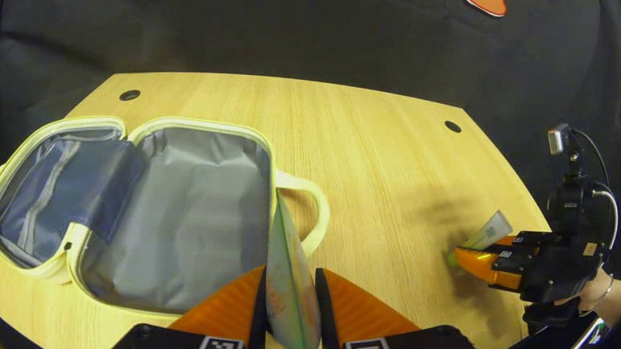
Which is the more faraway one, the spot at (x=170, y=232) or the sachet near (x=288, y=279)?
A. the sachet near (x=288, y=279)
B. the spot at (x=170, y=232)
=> B. the spot at (x=170, y=232)
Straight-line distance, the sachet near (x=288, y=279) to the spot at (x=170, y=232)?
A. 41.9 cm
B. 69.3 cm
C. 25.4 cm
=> C. 25.4 cm
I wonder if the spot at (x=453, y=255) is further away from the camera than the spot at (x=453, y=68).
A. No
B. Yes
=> A. No
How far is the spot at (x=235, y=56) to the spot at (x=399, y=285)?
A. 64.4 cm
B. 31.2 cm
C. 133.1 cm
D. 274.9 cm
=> A. 64.4 cm
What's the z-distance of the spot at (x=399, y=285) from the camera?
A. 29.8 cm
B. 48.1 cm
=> A. 29.8 cm
